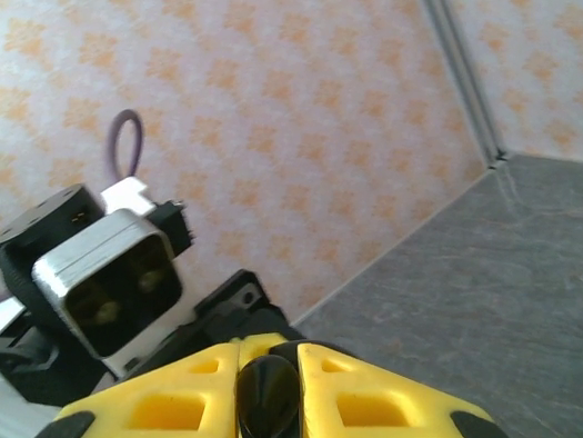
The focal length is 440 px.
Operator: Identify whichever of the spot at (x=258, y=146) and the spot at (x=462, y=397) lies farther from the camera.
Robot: spot at (x=258, y=146)
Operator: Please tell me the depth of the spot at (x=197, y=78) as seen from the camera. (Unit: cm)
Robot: 67.2
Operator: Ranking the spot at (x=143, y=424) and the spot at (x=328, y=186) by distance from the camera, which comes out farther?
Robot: spot at (x=328, y=186)
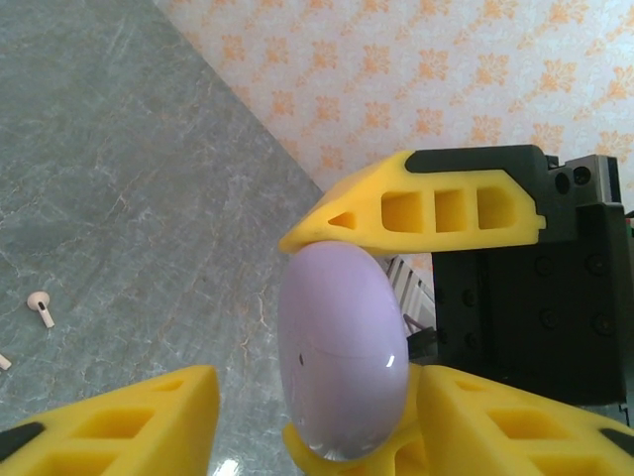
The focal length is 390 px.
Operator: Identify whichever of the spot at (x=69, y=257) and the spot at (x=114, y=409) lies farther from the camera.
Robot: spot at (x=69, y=257)
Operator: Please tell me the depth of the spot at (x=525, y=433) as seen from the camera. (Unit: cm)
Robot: 6.9
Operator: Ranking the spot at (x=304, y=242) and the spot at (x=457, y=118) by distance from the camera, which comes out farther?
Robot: spot at (x=457, y=118)
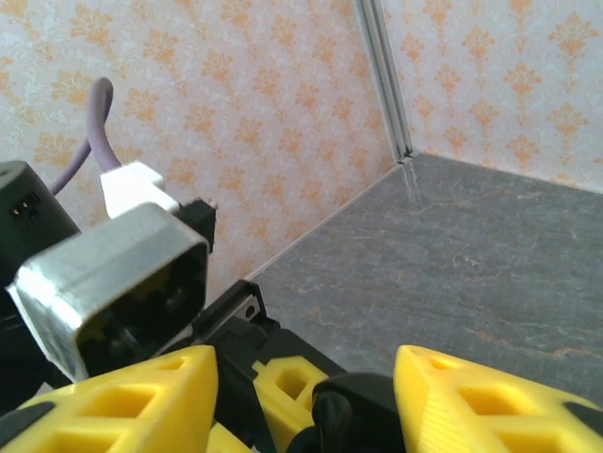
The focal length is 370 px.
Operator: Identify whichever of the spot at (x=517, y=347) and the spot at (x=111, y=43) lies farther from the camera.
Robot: spot at (x=111, y=43)
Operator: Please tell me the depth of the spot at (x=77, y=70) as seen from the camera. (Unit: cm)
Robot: 52.8
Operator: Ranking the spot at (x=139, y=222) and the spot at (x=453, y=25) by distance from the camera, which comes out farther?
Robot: spot at (x=453, y=25)
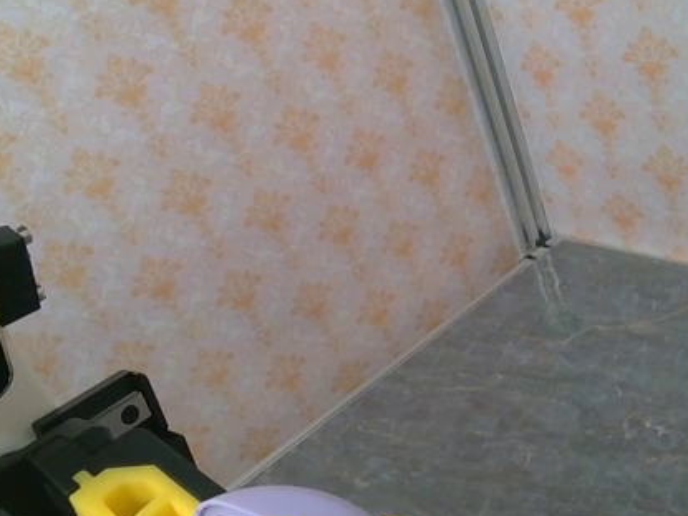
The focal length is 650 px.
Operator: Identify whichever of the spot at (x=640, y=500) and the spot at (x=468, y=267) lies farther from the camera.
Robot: spot at (x=468, y=267)
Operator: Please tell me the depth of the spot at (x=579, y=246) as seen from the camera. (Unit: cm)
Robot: 83.0
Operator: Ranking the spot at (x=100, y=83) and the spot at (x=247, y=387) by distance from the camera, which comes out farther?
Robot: spot at (x=247, y=387)
